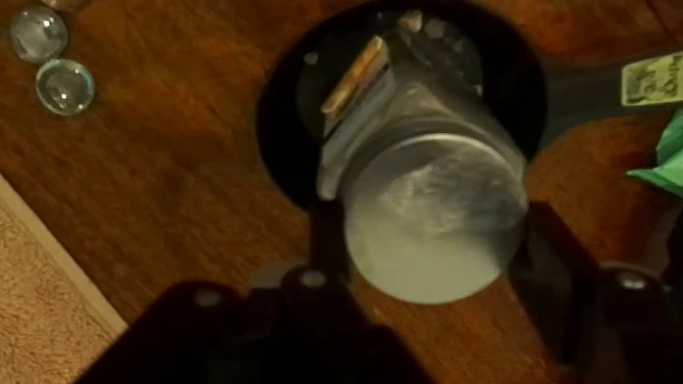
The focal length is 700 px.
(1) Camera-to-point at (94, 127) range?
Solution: 25.9 cm
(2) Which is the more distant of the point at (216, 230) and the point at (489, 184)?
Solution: The point at (216, 230)
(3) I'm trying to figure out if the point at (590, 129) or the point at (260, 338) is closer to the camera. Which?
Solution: The point at (260, 338)
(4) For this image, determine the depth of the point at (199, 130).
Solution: 26.3 cm
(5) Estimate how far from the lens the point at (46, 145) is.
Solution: 26.1 cm
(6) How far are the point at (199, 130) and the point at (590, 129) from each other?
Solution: 14.8 cm
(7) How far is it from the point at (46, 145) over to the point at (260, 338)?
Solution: 17.9 cm
